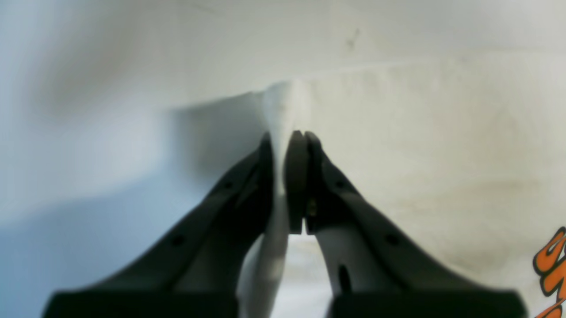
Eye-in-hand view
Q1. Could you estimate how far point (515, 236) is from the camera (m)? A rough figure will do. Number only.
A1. 0.17

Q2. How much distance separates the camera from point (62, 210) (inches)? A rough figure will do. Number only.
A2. 5

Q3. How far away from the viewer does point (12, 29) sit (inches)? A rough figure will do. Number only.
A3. 4

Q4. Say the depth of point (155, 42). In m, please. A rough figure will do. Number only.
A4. 0.13

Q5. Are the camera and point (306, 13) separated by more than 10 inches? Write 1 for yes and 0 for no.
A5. 0

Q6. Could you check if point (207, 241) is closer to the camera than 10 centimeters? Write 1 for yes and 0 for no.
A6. 1

